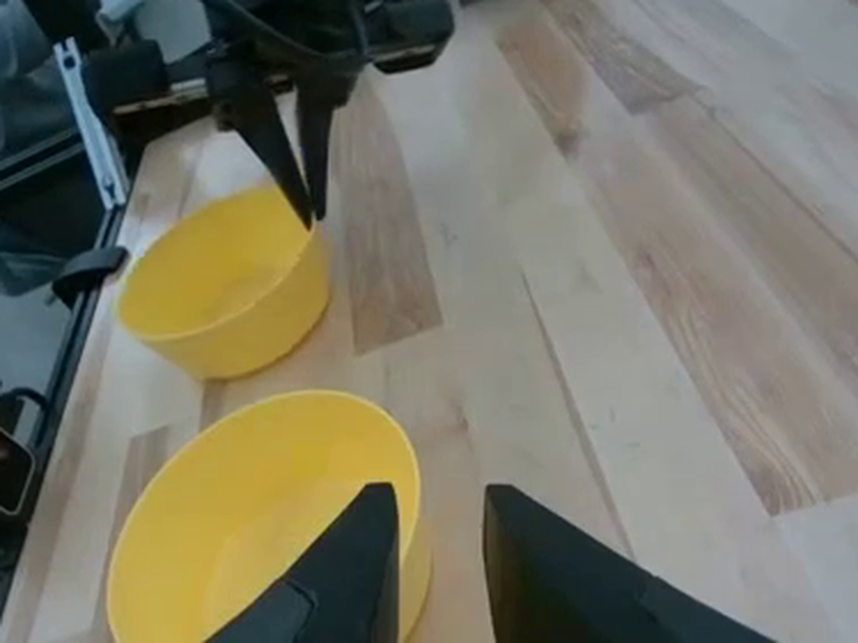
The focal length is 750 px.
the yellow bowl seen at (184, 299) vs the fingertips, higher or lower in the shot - Higher.
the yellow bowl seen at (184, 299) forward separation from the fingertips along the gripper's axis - 32.2 cm.
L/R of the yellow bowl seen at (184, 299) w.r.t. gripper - Left.
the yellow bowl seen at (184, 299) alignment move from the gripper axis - Left 11.6 cm, then down 5.0 cm.
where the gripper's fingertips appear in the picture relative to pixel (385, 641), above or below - Above.
